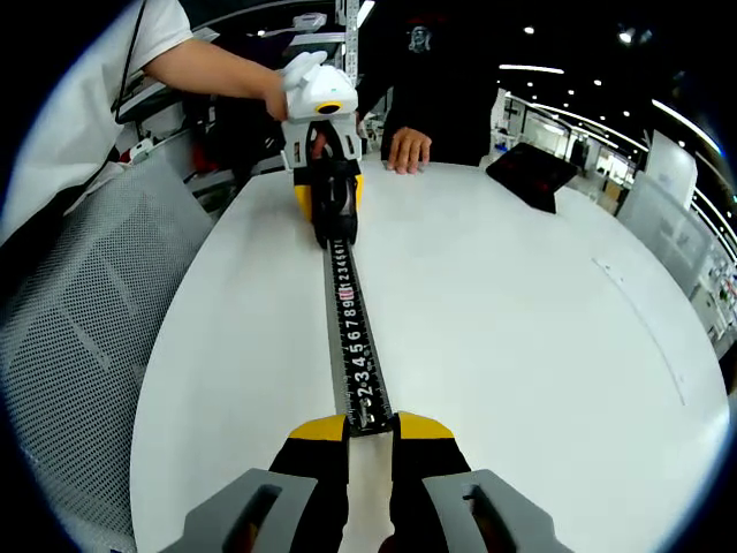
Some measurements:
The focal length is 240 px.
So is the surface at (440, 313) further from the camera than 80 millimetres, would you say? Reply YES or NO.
YES
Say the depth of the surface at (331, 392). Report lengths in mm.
140 millimetres
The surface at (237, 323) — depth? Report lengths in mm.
175 millimetres
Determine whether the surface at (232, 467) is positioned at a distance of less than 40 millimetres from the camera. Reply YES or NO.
NO
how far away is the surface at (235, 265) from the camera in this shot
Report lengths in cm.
23.2 centimetres
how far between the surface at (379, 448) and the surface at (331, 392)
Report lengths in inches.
1.8 inches
